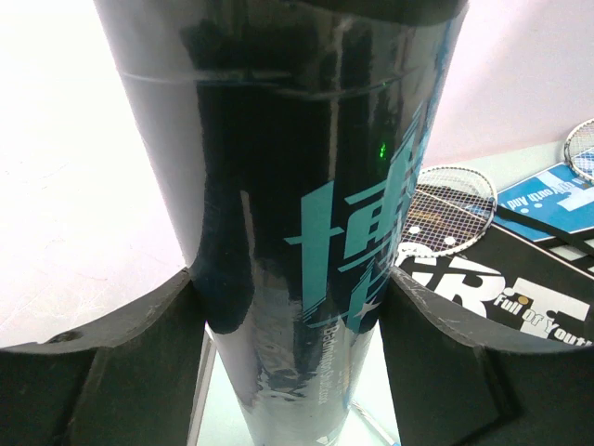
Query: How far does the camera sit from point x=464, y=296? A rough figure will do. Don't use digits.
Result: five hundred six millimetres
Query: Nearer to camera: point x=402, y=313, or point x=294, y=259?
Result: point x=294, y=259
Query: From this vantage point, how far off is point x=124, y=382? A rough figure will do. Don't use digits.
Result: seventy millimetres
